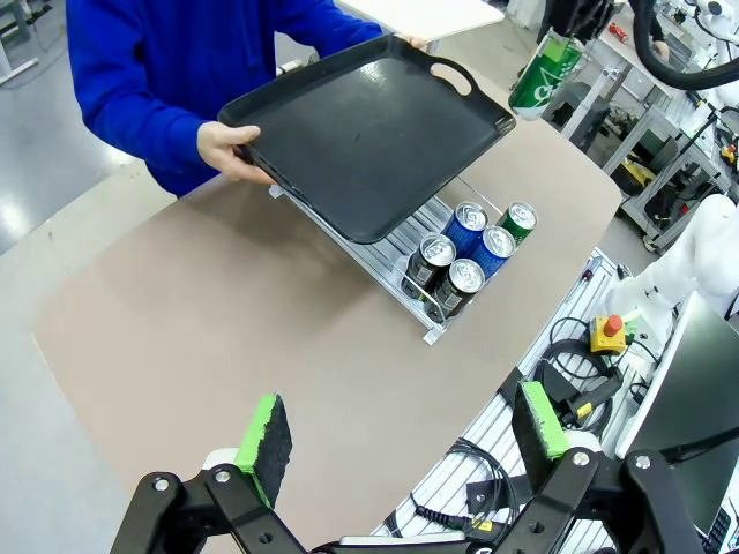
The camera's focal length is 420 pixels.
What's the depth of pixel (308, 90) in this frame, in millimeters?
590 millimeters or so.
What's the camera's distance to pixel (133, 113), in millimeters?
529 millimeters or so.
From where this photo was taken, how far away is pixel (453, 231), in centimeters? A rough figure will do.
60 centimeters, roughly.
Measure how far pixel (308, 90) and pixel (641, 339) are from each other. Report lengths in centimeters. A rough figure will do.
Straight line: 90 centimeters.
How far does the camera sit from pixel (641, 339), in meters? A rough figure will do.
The depth is 0.85 meters.
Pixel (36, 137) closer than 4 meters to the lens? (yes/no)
Yes
